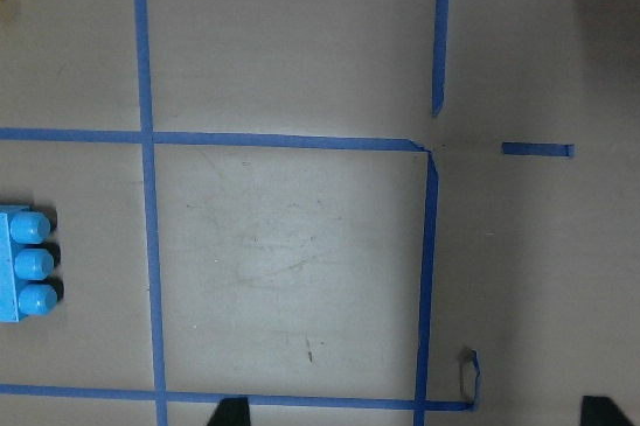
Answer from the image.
The straight-line distance between the gripper tips and the blue block near (x=27, y=264) is 420mm.
